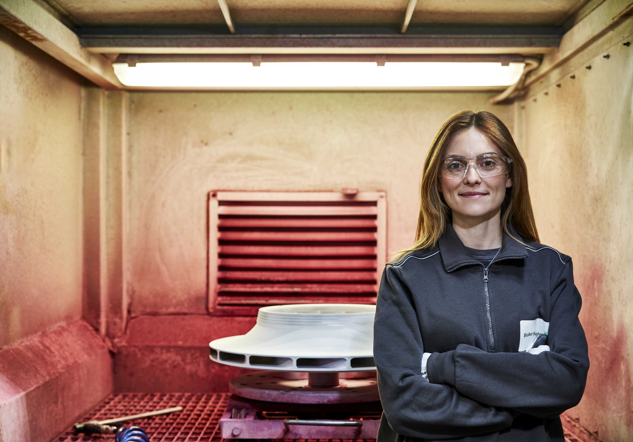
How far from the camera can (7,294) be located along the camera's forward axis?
2.17 m

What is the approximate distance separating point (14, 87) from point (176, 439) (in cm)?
177

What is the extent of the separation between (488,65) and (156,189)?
6.75 feet

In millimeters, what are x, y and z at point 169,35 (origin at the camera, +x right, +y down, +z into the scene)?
(-734, -929, 2418)

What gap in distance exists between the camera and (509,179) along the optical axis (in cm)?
147

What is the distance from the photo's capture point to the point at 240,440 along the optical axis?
6.73 ft

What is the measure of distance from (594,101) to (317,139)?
59.4 inches

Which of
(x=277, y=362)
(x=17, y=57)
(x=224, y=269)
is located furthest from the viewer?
(x=224, y=269)

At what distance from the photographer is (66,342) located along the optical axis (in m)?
2.58

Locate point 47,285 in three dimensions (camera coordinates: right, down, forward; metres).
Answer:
(-1.40, 0.34, 2.52)

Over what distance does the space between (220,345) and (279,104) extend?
165 cm

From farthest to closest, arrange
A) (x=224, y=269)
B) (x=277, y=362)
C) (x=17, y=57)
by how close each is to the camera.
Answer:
1. (x=224, y=269)
2. (x=17, y=57)
3. (x=277, y=362)

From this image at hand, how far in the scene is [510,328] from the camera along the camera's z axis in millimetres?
1303

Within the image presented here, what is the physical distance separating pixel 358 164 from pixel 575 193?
4.03 feet

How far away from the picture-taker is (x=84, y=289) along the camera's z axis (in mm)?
2914

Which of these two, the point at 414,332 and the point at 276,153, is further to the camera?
the point at 276,153

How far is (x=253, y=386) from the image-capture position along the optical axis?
204 cm

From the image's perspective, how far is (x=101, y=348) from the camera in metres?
2.84

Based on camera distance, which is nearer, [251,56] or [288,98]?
[251,56]

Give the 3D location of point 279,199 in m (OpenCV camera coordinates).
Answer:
(-0.23, -0.13, 2.97)

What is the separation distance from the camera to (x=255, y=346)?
1908 millimetres

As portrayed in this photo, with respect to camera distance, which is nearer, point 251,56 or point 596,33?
point 596,33

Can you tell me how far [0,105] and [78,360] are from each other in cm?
133
